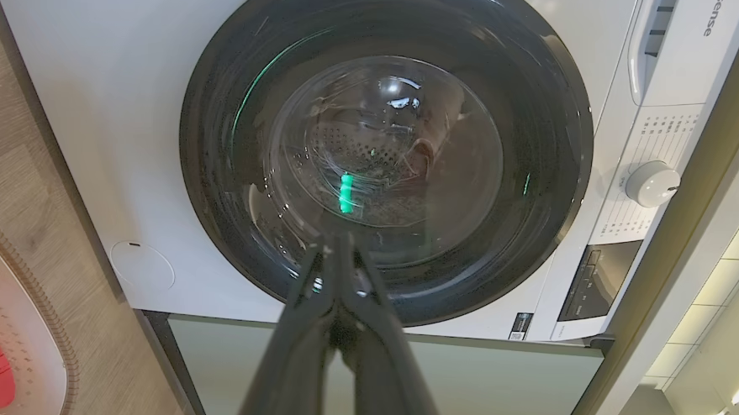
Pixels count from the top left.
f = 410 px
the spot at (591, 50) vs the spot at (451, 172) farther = the spot at (451, 172)
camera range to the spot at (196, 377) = 35in
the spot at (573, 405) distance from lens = 31in
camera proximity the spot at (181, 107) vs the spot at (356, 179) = the spot at (181, 107)
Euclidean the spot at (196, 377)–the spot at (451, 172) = 28in
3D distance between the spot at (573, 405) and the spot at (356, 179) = 24in
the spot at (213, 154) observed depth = 19in
